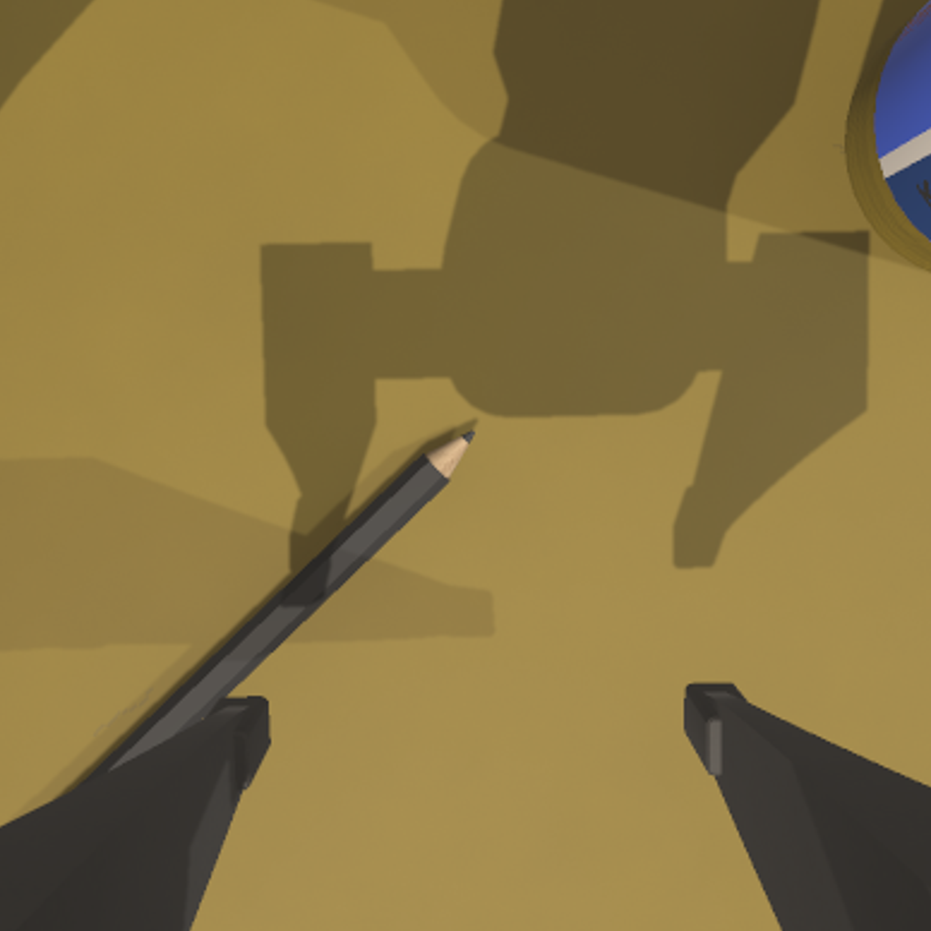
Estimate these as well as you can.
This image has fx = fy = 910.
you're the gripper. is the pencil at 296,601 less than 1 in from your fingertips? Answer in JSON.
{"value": false}
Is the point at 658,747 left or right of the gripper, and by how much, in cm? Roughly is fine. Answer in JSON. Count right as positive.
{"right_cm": 4}
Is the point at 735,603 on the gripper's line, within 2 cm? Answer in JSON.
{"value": false}
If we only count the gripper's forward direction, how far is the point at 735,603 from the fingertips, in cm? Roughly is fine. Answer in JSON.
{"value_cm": 4}
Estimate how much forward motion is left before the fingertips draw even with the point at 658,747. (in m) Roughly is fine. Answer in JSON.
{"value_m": 0.04}
